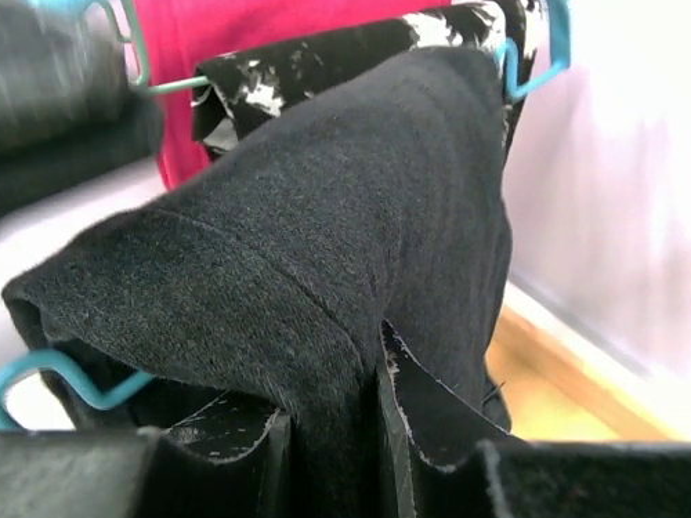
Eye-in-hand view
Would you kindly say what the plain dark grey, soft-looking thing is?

A piece of draped fabric.

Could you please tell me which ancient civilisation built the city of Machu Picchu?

Machu Picchu was built by the Inca civilisation.

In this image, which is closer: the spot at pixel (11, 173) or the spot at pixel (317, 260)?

The spot at pixel (11, 173) is closer to the camera.

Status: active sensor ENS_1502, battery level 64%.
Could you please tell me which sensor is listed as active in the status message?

The active sensor is ENS_1502.

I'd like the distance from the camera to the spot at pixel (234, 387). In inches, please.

I'd estimate 4 in.

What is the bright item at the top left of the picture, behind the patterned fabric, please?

A piece of pink cloth.

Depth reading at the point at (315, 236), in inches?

Roughly 5 in.

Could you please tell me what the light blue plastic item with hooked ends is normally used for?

It is normally used for hanging up clothes or laundry.

